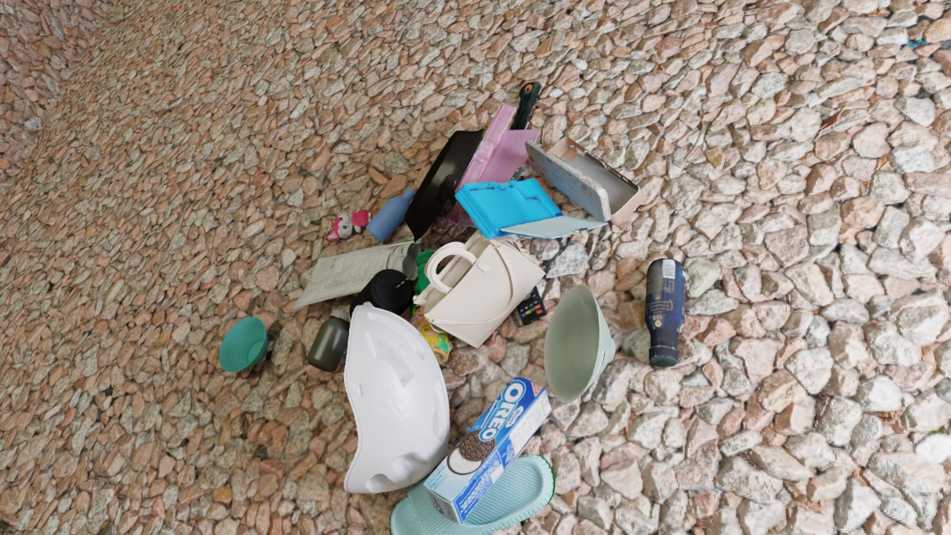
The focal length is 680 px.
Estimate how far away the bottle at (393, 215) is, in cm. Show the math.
Endpoints: (413, 190), (373, 235)
Real size ≈ 12.3 cm
Size in pixels = √((413 - 373)² + (235 - 190)²) = 60 px
Depth = focal length · real size / size in pixels = 680 · 12.3 / 60 = 139.4 cm
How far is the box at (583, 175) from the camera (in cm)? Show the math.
Endpoints: (525, 142), (630, 214)
Real size ≈ 22.0 cm
Size in pixels = √((630 - 525)² + (214 - 142)²) = 127 px
Depth = focal length · real size / size in pixels = 680 · 22.0 / 127 = 117.8 cm
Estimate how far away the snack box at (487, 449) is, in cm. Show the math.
Endpoints: (540, 385), (436, 510)
Real size ≈ 23.2 cm
Size in pixels = √((540 - 436)² + (510 - 385)²) = 163 px
Depth = focal length · real size / size in pixels = 680 · 23.2 / 163 = 96.8 cm
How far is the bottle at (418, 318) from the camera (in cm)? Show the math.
Endpoints: (420, 252), (443, 364)
Real size ≈ 20.3 cm
Size in pixels = √((443 - 420)² + (364 - 252)²) = 114 px
Depth = focal length · real size / size in pixels = 680 · 20.3 / 114 = 121.1 cm
